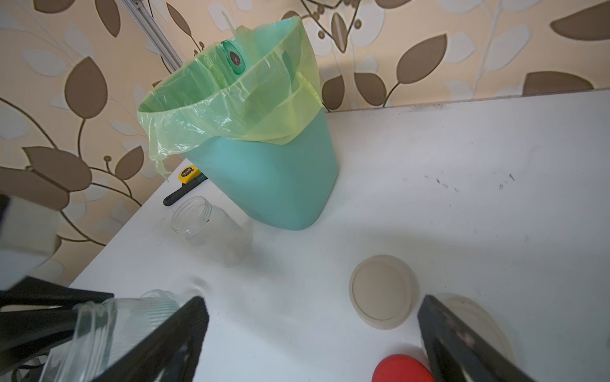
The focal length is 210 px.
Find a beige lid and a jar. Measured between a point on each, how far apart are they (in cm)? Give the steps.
Beige lid: pixel (380, 281), depth ≈ 29.3 cm
Jar: pixel (214, 236), depth ≈ 34.8 cm
Difference across the image ≈ 25.6 cm
Depth difference = 34.8 - 29.3 = 5.5 cm
Straight-line distance = √(difference across the image² + depth difference²) = √(25.6² + 5.5²) = 26.2 cm
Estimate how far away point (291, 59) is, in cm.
24.7
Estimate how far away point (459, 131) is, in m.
0.420
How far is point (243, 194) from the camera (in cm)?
32.8
